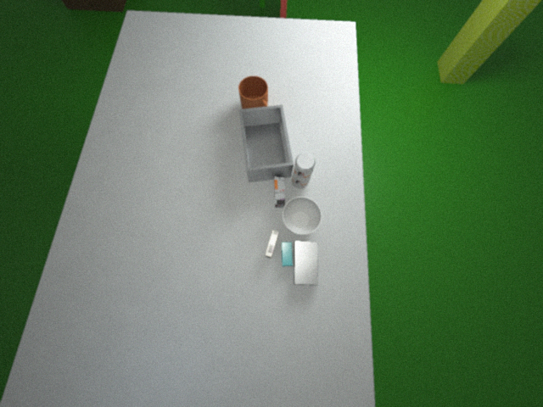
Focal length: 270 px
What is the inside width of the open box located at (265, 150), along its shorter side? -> around 11.5 cm
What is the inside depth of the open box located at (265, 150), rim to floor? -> around 7.6 cm
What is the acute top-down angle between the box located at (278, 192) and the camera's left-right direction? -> around 89°
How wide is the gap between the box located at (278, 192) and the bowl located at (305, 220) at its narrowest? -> around 0.8 cm
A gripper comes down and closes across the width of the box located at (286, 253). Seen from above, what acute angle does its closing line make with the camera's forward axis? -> around 89°
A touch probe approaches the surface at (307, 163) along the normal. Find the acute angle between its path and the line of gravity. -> around 1°
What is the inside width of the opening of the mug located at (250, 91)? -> around 8.7 cm
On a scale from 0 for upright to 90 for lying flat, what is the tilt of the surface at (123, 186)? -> around 90°
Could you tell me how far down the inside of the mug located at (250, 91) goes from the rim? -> around 8.5 cm
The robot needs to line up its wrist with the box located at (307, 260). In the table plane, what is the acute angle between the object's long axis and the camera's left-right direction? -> around 88°
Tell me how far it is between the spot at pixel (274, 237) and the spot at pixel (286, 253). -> around 5.2 cm
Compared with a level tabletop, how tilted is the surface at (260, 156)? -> around 0°
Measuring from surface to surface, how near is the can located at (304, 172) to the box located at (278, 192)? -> around 2.4 cm
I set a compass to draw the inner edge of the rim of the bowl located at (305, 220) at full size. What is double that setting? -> around 10.4 cm
